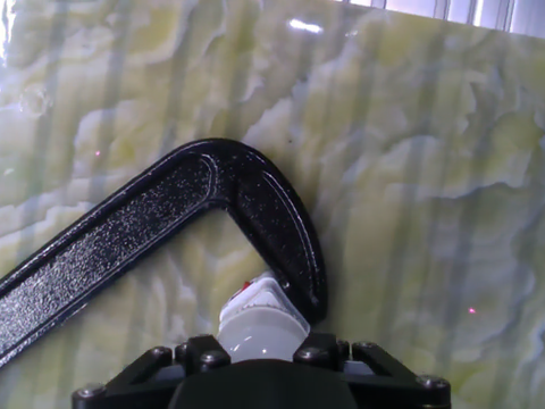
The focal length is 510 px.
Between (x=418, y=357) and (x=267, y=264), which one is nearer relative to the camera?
(x=267, y=264)

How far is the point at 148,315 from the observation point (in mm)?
331

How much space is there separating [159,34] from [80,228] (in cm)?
13.1

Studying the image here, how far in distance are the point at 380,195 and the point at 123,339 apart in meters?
0.189

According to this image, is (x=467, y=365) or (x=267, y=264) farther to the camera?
(x=467, y=365)

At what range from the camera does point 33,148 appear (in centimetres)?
32.7

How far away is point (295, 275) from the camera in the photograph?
311mm

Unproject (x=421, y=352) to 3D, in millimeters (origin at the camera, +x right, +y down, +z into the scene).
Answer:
(96, 95, 330)

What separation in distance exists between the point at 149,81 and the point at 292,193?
116mm

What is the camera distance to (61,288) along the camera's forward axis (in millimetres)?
318

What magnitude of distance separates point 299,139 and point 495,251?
0.143 meters

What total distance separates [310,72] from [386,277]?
0.457 ft

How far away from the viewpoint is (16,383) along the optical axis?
33.4cm

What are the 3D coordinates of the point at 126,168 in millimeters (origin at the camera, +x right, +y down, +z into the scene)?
(-93, -23, 327)

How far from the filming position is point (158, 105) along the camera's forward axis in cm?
32.5

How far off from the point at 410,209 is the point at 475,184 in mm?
43

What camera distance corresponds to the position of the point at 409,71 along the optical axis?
322mm

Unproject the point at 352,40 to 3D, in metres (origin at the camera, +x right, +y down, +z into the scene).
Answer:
(0.050, -0.103, 0.322)

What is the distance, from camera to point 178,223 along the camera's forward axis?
1.026ft

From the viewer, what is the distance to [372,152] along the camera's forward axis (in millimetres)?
325
